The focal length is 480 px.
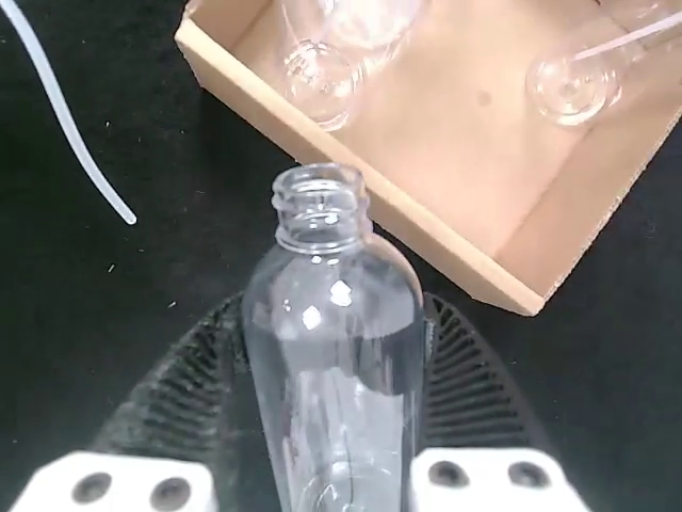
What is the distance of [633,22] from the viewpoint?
211 millimetres

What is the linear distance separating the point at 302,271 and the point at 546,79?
173 millimetres

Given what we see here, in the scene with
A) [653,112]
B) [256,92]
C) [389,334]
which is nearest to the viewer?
[389,334]

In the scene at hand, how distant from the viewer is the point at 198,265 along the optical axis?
0.671 ft

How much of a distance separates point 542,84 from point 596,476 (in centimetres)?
18.5

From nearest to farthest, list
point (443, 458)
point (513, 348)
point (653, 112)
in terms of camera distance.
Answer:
point (443, 458) → point (653, 112) → point (513, 348)

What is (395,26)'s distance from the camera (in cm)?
21.3

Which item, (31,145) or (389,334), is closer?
(389,334)

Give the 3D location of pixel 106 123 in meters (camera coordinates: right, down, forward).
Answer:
(-0.094, -0.053, 0.199)

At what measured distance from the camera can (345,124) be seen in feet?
0.692

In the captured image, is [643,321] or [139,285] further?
[643,321]

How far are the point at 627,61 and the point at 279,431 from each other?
218 mm

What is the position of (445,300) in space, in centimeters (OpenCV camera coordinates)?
(5.0, 2.2, 22.0)

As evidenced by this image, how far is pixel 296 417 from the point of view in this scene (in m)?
0.118

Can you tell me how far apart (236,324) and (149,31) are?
0.476 feet

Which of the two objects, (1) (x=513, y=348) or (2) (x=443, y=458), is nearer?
(2) (x=443, y=458)

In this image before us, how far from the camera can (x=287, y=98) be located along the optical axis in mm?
206

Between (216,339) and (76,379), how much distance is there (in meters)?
0.120

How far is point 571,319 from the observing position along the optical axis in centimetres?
22.7

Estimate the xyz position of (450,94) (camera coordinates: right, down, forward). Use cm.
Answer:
(5.1, -7.0, 21.7)

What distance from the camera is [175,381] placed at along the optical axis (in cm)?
9.8

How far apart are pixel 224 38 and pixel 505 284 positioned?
14.1 cm

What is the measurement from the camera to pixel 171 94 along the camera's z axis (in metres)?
0.203
